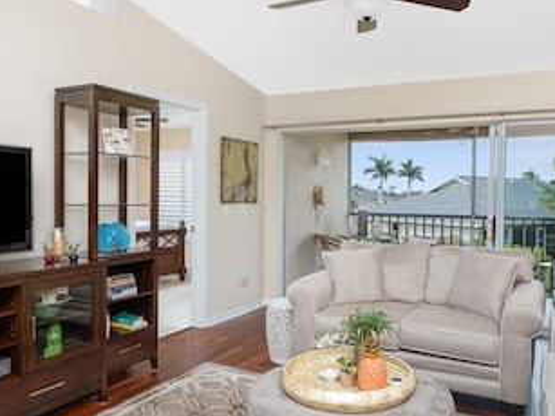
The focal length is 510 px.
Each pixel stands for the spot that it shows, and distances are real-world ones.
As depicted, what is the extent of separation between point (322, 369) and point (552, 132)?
327 centimetres

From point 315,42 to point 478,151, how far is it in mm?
1824

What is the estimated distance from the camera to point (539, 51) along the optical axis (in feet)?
12.8

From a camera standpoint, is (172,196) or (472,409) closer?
(472,409)

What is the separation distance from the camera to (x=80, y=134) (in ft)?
11.8

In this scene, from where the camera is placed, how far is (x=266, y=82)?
210 inches

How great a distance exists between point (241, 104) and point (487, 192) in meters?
2.58

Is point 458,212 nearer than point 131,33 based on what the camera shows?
No

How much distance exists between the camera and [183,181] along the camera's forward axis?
7914mm

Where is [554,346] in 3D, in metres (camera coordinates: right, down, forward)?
(1.44, 0.72, 2.52)

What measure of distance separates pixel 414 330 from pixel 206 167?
2498mm

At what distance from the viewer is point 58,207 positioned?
3421mm

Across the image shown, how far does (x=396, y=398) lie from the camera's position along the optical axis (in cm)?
199

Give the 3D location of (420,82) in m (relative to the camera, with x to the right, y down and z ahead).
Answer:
(1.37, -1.20, 4.73)

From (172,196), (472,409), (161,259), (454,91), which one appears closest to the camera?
(472,409)

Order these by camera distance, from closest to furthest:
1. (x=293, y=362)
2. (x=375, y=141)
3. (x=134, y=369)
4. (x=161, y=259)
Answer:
(x=293, y=362)
(x=134, y=369)
(x=375, y=141)
(x=161, y=259)

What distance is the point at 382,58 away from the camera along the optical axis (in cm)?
445

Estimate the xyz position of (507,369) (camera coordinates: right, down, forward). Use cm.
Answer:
(129, 91, 274)

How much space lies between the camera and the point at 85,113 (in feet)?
11.7

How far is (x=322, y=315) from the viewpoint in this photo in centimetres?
336

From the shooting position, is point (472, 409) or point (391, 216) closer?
point (472, 409)

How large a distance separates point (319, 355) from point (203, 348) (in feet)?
5.96

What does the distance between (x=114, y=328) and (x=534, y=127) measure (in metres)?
3.80
